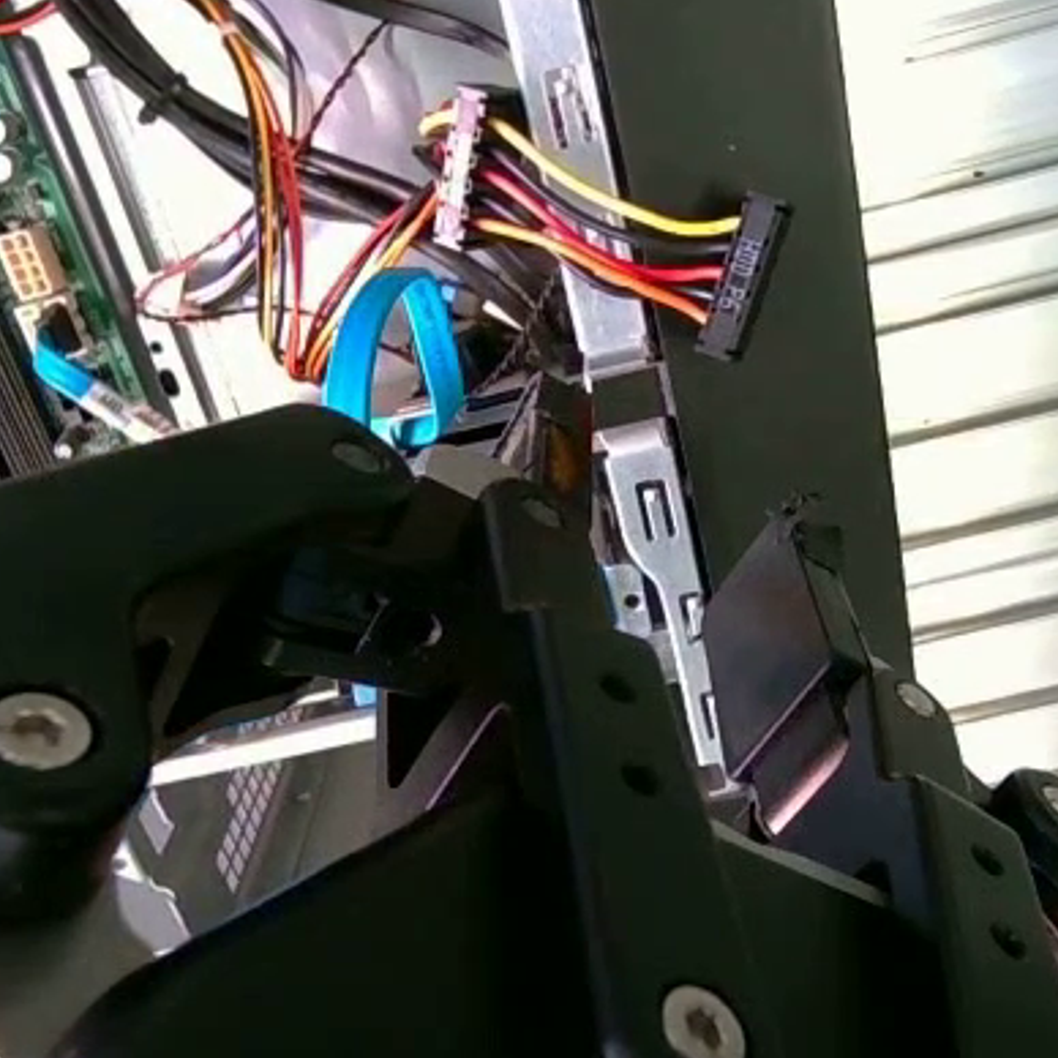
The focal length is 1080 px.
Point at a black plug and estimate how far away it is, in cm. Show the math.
Pixel: (732, 265)
Endpoints: (718, 359), (771, 198)
Span in the image = √((771 - 718)² + (359 - 198)²) = 169 px
Real span ≈ 2.4 cm
Distance from the camera = focal length × real span / span in the image = 1080 × 2.4 / 169 = 15.3 cm
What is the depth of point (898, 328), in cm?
35.4
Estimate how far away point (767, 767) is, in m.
0.131
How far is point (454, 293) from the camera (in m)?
0.320
